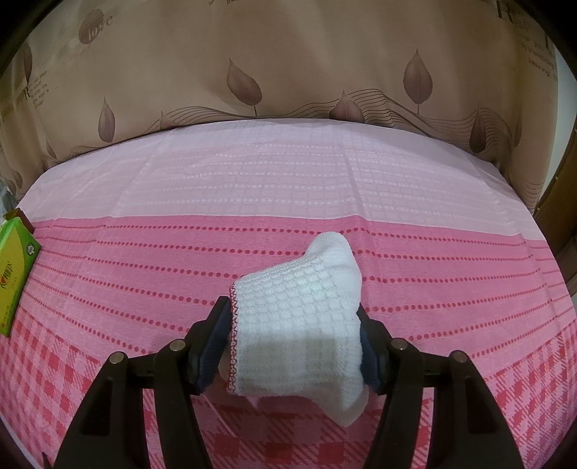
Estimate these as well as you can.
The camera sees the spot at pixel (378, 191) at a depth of 7.5 inches.
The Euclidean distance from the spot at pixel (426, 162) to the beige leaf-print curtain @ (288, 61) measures 8.7 inches.
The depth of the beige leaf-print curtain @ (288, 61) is 8.4 inches.
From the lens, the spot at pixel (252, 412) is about 3.4 inches away.
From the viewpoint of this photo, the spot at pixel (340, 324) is 3.2 inches away.
